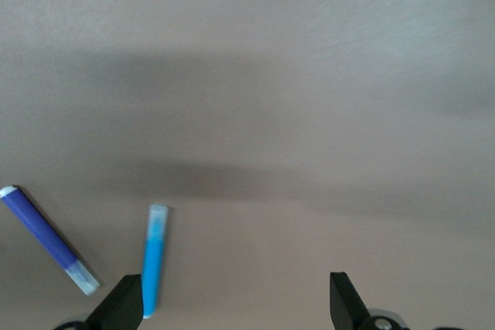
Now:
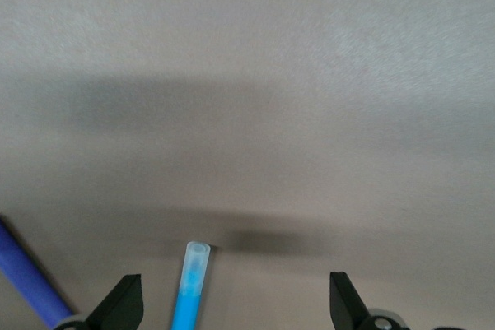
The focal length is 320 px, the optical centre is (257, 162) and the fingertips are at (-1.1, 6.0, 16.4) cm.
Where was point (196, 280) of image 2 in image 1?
[158, 230]
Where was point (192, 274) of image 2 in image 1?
[155, 226]
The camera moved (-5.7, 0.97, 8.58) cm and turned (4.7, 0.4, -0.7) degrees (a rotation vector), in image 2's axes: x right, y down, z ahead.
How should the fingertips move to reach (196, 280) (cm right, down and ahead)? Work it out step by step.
Match in image 1: (158, 230)
Lens distortion: small
Without the rotation = (158, 230) rotated by (-4.7, -0.4, 0.7) degrees = (152, 257)
Parallax in x = 152 - 196 = -44 px
Pixels from centre = 152 - 257 = -105 px
Depth = (focal length * move right - pixels from centre * move ahead) / parallax = (320 * (-5.7) - (-105) * 8.58) / (-44) = (-1824 - (-900.9)) / (-44) = -923.1 / (-44) = 21.0 cm
Right of the camera = (x - centre x) * depth / focal length = (196 - 257) * 21.0 / 320 = -4.0 cm
Down from the camera = (y - centre y) * depth / focal length = (280 - 162) * 21.0 / 320 = 7.7 cm
From the fingertips = (right, down, depth) - fingertips = (-4.0, 7.7, 21.0) - (-1.1, 6.0, 16.4) = (-2.9, 1.7, 4.6) cm
Between the fingers? no
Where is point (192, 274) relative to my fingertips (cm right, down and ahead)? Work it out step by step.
Match in image 1: (155, 226)
Lens distortion: small
Without the rotation = (155, 226) rotated by (-4.7, -0.4, 0.7) degrees = (150, 253)
Parallax in x = 150 - 192 = -42 px
Pixels from centre = 150 - 257 = -107 px
Depth = (focal length * move right - pixels from centre * move ahead) / parallax = (320 * (-5.7) - (-107) * 8.58) / (-42) = (-1824 - (-918.06)) / (-42) = -905.94 / (-42) = 21.6 cm
Right of the camera = (x - centre x) * depth / focal length = (192 - 257) * 21.6 / 320 = -4.4 cm
Down from the camera = (y - centre y) * depth / focal length = (274 - 162) * 21.6 / 320 = 7.6 cm
From the fingertips = (right, down, depth) - fingertips = (-4.4, 7.6, 21.6) - (-1.1, 6.0, 16.4) = (-3.3, 1.6, 5.2) cm
Between the fingers? no
